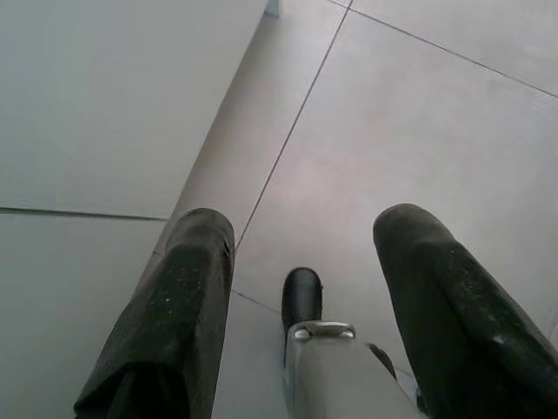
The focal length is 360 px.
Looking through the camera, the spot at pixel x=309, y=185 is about 65.7 cm away.
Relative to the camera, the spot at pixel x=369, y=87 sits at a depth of 66.5 cm.
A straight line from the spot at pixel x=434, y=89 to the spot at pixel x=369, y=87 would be 12.3 cm long.
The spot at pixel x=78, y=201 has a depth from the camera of 35.0 cm.
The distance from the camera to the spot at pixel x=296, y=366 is 33.1 cm.
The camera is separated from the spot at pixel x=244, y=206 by 65.5 cm.
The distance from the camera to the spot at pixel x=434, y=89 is 66.3 cm.
